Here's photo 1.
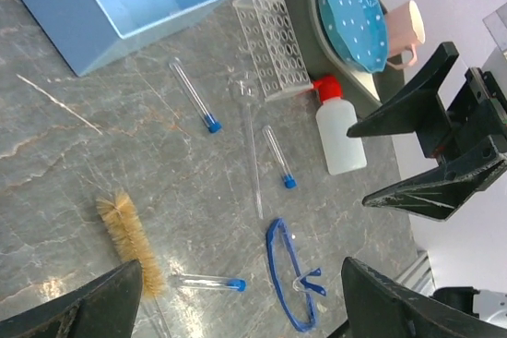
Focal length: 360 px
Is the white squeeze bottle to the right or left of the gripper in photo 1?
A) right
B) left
A) right
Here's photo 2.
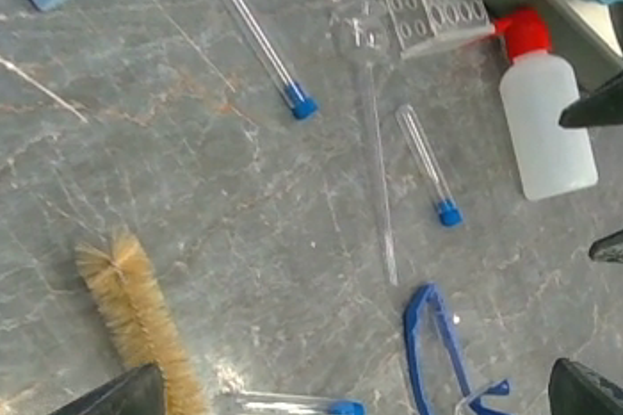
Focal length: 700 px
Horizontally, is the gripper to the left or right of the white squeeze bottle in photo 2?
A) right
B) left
B) left
